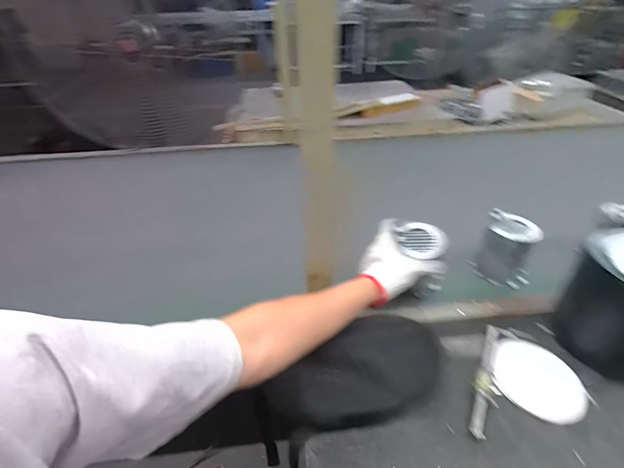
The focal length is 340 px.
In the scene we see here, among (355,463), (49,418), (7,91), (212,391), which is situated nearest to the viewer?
(49,418)

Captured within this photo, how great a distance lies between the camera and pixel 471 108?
146.6cm

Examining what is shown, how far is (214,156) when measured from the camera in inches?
51.05

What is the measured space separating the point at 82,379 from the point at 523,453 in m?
0.513

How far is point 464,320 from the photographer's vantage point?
615 millimetres

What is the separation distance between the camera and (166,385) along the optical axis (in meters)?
0.259

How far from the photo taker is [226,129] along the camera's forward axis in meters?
1.361

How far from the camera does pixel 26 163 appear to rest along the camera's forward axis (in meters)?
1.242

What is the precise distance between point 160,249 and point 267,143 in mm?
566

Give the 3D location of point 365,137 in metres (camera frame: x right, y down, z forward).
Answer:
(0.213, -0.383, 1.353)

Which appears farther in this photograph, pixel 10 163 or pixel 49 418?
pixel 10 163

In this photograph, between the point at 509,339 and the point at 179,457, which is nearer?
the point at 509,339

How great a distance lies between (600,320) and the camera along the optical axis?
51.5 cm

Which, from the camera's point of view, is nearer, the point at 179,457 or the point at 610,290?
the point at 610,290

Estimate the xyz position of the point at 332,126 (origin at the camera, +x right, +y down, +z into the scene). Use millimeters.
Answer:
(77, -419, 1324)

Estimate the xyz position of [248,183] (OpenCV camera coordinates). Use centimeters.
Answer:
(-25.7, -20.3, 137.7)

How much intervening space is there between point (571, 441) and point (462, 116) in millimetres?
1342

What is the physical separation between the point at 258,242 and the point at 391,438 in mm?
1054

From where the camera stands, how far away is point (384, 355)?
49.9 centimetres

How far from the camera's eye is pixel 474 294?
0.702 meters

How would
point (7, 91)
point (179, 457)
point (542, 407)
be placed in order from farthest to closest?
point (7, 91) → point (179, 457) → point (542, 407)

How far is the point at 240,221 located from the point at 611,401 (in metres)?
1.239

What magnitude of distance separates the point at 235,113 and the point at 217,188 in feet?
1.537
